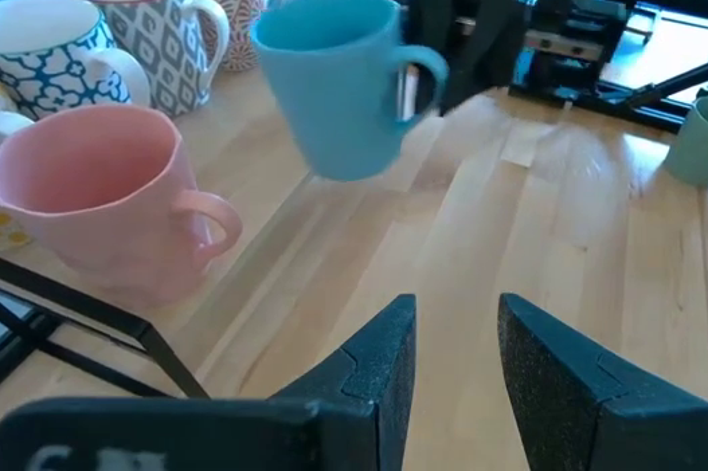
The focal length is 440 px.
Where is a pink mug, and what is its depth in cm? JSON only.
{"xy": [90, 177], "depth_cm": 25.0}
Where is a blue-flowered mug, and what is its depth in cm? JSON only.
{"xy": [57, 62], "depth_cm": 27.5}
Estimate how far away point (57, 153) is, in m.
0.23
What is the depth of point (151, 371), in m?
0.40
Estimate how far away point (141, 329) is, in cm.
23.6
